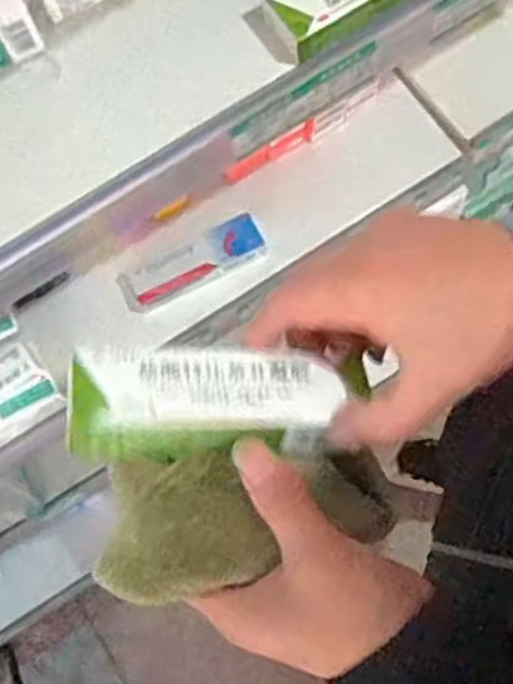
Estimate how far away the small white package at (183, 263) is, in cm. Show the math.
Opposite edges: (124, 298), (261, 230)
True size ≈ 15.4 cm
Size in the image = √((261 − 124)² + (298 − 230)²) = 153 px
Focal length ≈ 770 px
Distance from the camera = focal length × true size / size in the image = 770 × 15.4 / 153 = 77.5 cm
